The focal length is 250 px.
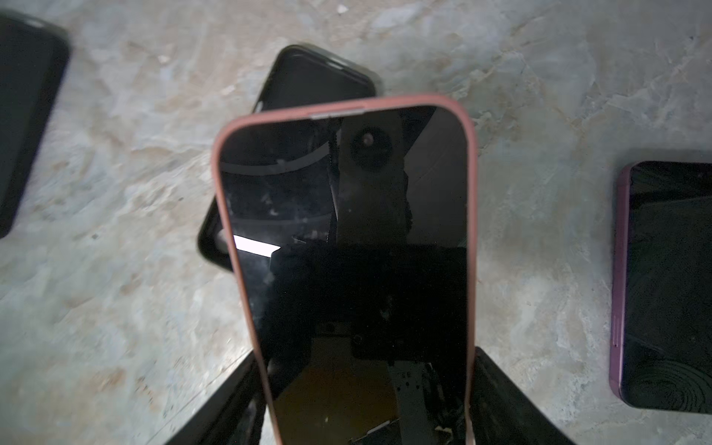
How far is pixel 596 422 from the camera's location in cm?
16.5

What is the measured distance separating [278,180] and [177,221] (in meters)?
0.155

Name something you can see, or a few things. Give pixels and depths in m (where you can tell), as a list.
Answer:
- pink-edged phone (347, 230)
- black case (319, 76): 0.176 m

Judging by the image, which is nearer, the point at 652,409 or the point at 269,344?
the point at 269,344

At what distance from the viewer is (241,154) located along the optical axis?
71 mm

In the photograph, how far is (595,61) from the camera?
0.169 m

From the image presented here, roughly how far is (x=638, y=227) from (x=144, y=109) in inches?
13.60

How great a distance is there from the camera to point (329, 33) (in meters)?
0.180

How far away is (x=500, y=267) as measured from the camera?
0.168 meters

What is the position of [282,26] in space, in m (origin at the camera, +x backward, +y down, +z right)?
(-0.182, -0.131, -0.061)

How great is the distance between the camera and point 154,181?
0.182 meters

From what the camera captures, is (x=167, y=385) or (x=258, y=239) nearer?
(x=258, y=239)

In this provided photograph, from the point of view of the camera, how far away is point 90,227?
0.183m

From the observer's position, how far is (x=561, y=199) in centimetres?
16.7

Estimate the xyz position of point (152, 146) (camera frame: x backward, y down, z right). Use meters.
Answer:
(-0.183, -0.050, -0.156)

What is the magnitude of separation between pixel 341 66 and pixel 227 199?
0.453ft

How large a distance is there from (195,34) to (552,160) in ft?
0.873

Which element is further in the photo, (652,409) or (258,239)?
(652,409)
